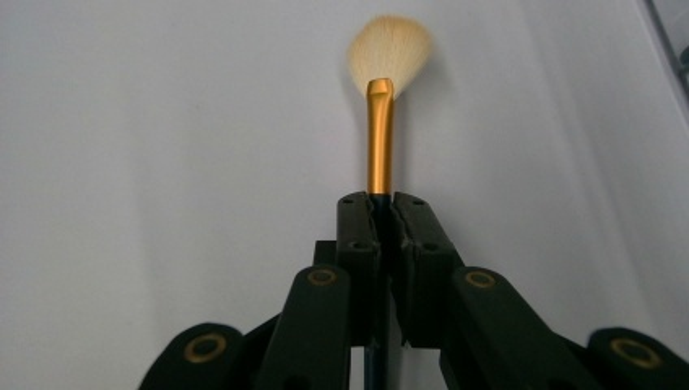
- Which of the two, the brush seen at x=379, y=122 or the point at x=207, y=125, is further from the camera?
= point at x=207, y=125
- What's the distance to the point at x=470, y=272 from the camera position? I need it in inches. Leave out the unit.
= 2.7
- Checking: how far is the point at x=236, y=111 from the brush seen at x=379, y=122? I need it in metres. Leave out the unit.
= 0.058
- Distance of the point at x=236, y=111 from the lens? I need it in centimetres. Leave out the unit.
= 12.6
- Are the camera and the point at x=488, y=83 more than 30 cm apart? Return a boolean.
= False
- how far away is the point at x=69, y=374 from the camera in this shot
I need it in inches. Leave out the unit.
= 4.7
